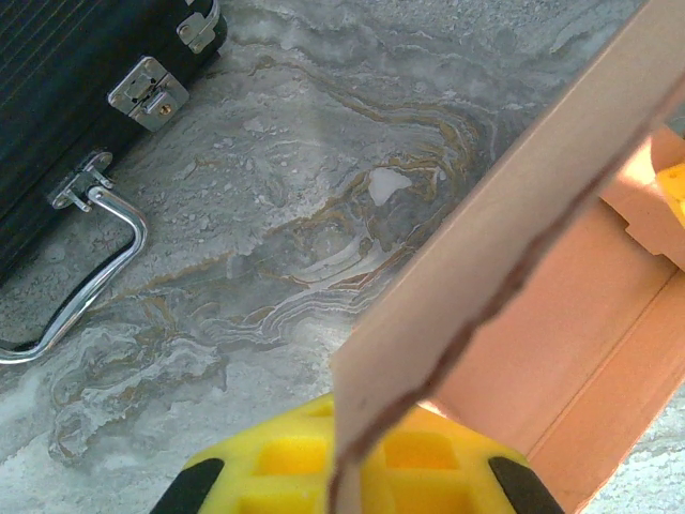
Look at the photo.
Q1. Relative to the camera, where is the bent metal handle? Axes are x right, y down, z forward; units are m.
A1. -0.163, 0.048, 0.210

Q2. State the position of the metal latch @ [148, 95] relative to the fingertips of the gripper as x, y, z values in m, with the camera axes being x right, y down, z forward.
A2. -0.090, -0.107, 0.092

